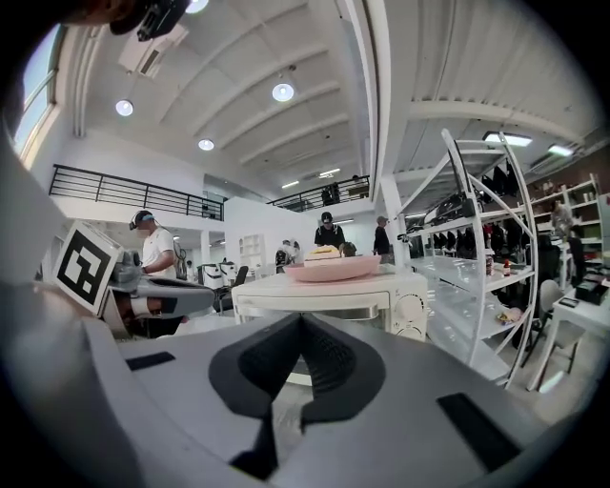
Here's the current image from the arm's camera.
So how far is the pink plate @ column 334, row 267 from point column 239, row 222 in m? A rough figure will do. Leave out the unit. -> 5.3
I want to know how far point column 247, row 130 is from the camera. I need it in m. A rough figure will do. Leave out the unit. -> 4.4
I'd like to know which is nearer the camera: point column 237, row 245 or the pink plate @ column 334, row 267. -> pink plate @ column 334, row 267
i need the depth for point column 222, row 168
I need it in m. A rough figure will do. Leave out the unit. -> 5.5
What is the Euclidean distance between the white toaster oven @ column 334, row 297 and point column 237, row 245 in m? A rough figure will do. Leave out the unit. -> 5.2
By what amount is point column 233, row 154 deeper than point column 414, row 311 in m? A rough figure will do. Leave out the unit. -> 5.4
Estimate depth: point column 239, row 222. I need it in m. A rough figure will do. Leave out the unit. -> 4.9
Say whether the white toaster oven @ column 334, row 297 is located less than 0.3 meters from the camera that shot this. (Y/N) -> Y
